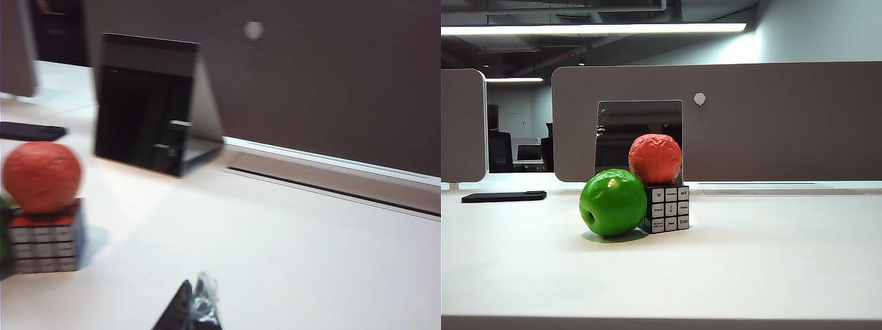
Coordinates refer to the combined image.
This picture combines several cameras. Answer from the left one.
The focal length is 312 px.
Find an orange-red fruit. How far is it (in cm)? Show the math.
Location: (42, 176)
Endpoints: (40, 142), (45, 212)
Span in the image = √((45 - 40)² + (212 - 142)²) = 70 px
Real span ≈ 6.9 cm
Distance from the camera = focal length · real span / span in the image = 312 · 6.9 / 70 = 30.8 cm
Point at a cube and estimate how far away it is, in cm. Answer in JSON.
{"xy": [43, 242], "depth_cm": 30.9}
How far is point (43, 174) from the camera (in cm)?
29.4
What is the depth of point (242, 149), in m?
0.721
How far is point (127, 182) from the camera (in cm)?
52.5
